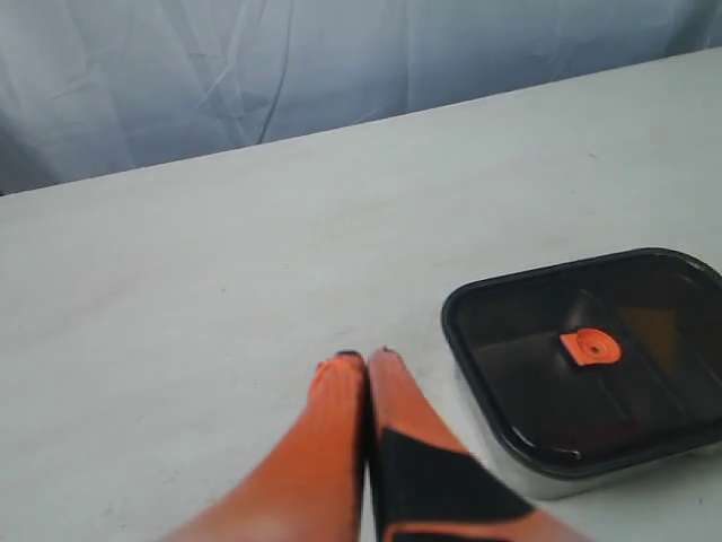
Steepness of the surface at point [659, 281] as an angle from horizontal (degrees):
53
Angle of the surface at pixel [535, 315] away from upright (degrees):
10
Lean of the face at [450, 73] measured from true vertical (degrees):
1
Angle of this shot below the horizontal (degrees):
44
